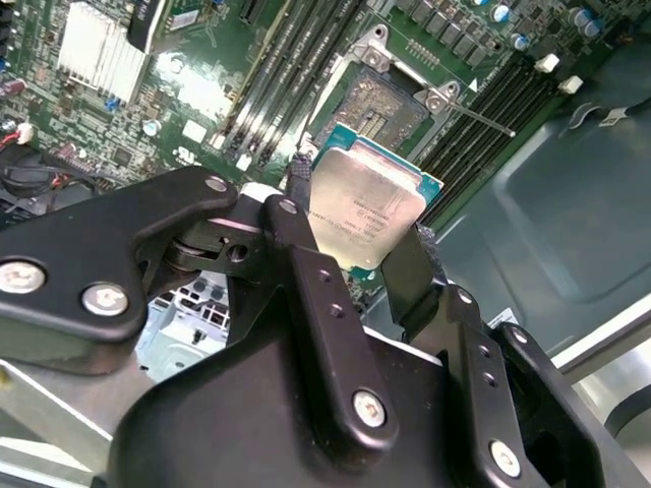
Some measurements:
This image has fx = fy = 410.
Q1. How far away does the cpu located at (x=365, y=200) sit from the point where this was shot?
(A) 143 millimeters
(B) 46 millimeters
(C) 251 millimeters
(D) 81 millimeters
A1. (A)

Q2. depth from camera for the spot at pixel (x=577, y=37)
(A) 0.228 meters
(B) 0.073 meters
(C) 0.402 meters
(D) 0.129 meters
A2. (A)

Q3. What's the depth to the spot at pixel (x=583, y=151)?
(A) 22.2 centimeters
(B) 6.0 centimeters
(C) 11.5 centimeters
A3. (A)

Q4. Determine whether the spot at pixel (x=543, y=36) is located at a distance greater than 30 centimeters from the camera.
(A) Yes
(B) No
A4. (B)

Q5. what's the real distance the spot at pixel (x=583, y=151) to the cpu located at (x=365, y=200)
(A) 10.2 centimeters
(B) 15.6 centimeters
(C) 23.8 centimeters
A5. (B)

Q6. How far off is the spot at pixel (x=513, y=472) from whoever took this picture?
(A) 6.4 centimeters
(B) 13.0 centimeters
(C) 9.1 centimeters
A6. (A)

